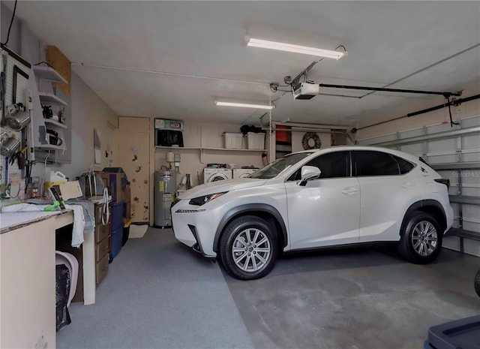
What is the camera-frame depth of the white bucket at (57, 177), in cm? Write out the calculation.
Edges: (47, 178), (67, 179)
Real size across the line of sight ≈ 22.1 cm
Size in pixels = √((67 − 47)² + (179 − 178)²) = 20 px
Focal length ≈ 230 px
Depth = focal length × real size ÷ size in pixels = 230 × 22.1 ÷ 20 = 254.2 cm
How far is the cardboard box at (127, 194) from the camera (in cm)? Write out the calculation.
Edges: (128, 182), (128, 202)
Real size across the line of sight ≈ 37.1 cm
Size in pixels = 202 − 182 = 20 px
Depth = focal length × real size ÷ size in pixels = 230 × 37.1 ÷ 20 = 426.6 cm
